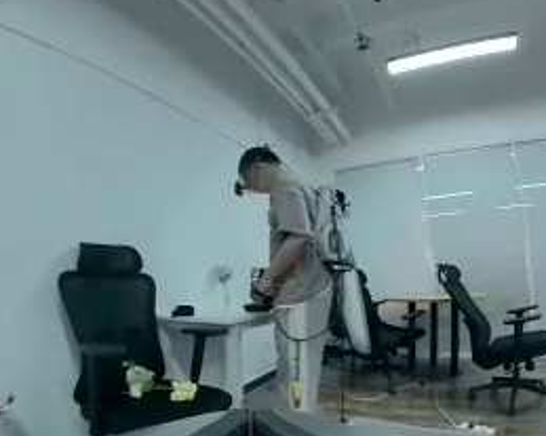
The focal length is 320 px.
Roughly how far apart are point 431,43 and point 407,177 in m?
1.618

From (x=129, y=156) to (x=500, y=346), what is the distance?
2.728m

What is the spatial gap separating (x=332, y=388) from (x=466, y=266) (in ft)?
6.825

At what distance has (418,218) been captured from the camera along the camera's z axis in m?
3.621

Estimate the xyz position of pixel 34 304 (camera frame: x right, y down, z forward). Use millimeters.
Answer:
(-1009, 349, 1107)

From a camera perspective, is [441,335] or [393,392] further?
[441,335]

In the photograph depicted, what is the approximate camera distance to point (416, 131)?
3791 mm

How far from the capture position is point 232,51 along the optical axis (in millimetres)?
2930

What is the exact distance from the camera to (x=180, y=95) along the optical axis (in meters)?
2.168

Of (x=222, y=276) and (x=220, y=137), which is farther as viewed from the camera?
(x=220, y=137)

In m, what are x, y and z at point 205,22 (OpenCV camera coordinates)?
(-0.434, -1.345, 1.994)

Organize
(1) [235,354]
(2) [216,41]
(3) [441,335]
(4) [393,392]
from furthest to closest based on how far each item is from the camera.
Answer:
(3) [441,335] > (2) [216,41] > (4) [393,392] > (1) [235,354]

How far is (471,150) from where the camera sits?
3456mm

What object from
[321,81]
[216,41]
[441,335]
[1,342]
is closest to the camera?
[1,342]

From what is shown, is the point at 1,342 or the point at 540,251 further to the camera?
the point at 540,251

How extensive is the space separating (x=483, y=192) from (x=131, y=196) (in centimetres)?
357.7

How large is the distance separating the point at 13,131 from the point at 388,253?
3.686 m

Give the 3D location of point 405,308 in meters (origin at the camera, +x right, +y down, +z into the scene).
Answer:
(1.518, 1.000, 3.402)

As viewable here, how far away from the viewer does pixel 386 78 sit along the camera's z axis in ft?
13.185

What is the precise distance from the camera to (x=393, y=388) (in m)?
2.220

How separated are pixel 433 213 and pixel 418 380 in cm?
191.0

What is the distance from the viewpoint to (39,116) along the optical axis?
1243 mm

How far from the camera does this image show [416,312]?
243.4cm
